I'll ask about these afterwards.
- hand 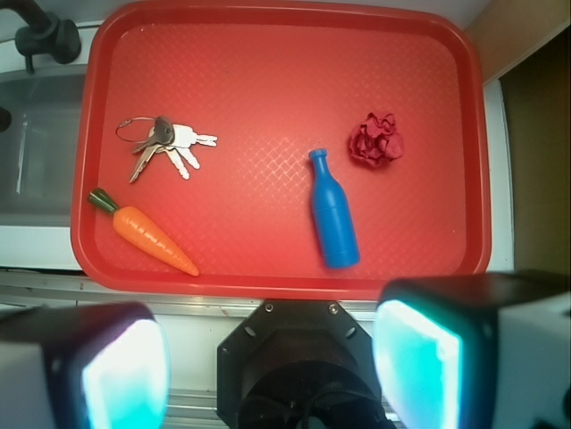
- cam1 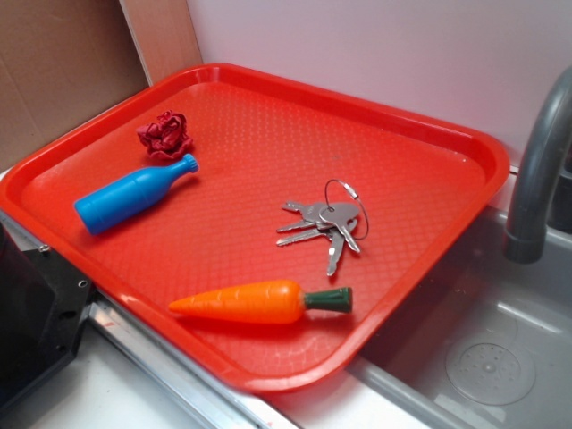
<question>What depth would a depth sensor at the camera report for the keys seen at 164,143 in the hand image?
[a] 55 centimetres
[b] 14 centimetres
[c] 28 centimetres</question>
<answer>[c]</answer>
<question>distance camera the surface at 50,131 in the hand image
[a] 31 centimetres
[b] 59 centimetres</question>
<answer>[a]</answer>
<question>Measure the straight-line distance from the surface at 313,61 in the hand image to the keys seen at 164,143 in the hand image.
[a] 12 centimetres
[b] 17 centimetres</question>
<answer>[b]</answer>
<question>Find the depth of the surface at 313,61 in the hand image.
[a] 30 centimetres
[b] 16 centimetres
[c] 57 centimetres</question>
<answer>[a]</answer>
